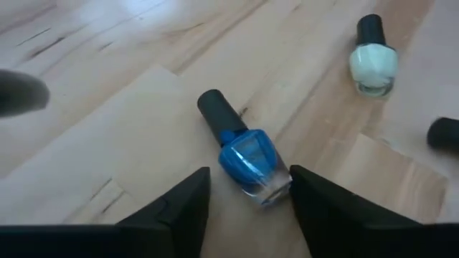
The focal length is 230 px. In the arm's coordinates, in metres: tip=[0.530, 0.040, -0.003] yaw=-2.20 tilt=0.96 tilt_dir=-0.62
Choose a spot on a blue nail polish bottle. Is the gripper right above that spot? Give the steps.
Blue nail polish bottle: pixel (244, 155)
Spot straight below the gripper: (252, 171)
Error right in the image ≈ -0.004 m
Error up in the image ≈ -0.001 m
Image right, in the arm's axes = (cos(yaw), sin(yaw)) = (cos(-2.20), sin(-2.20)) = (-0.589, -0.808)
Image up, in the arm's axes = (-sin(yaw), cos(yaw)) = (0.808, -0.589)
Move = error right × image right + error up × image up = -0.004 × (-0.589, -0.808) + (-0.001) × (0.808, -0.589) = (0.002, 0.004) m
New position = tip + move = (0.530, 0.040) + (0.002, 0.004) = (0.532, 0.044) m
Distance to move = √(0.002² + 0.004²) = 0.004 m
Lined up (within 0.02 m)? 0.004 < 0.02, so yes
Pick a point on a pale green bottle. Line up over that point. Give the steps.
Pale green bottle: pixel (373, 61)
Spot straight below the gripper: (252, 171)
Error right in the image ≈ 0.075 m
Error up in the image ≈ 0.066 m
Image right, in the arm's axes = (cos(yaw), sin(yaw)) = (cos(-2.20), sin(-2.20)) = (-0.589, -0.808)
Image up, in the arm's axes = (-sin(yaw), cos(yaw)) = (0.808, -0.589)
Move = error right × image right + error up × image up = 0.075 × (-0.589, -0.808) + 0.066 × (0.808, -0.589) = (0.009, -0.099) m
New position = tip + move = (0.530, 0.040) + (0.009, -0.099) = (0.539, -0.059) m
Distance to move = √(0.009² + (-0.099)²) = 0.099 m
Lined up to begin with (within 0.02 m)? 0.099 ≥ 0.02, so no
